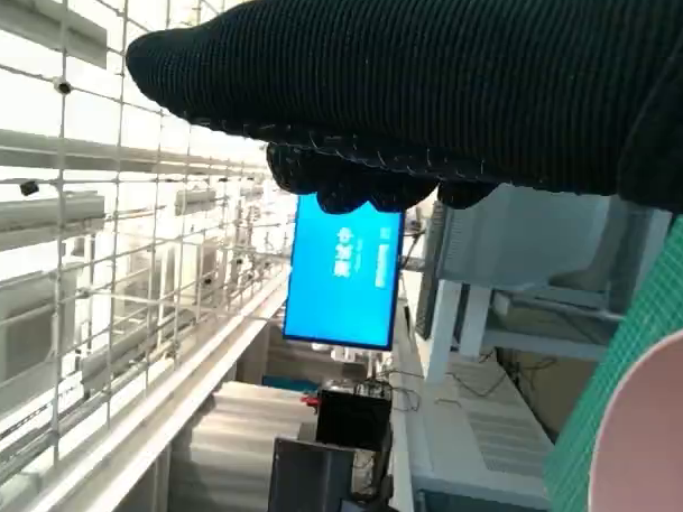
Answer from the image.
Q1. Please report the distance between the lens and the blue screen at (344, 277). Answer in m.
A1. 1.36 metres.

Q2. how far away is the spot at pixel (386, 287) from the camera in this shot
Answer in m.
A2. 1.35 metres.

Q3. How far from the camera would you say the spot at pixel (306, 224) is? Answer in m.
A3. 1.37 metres.

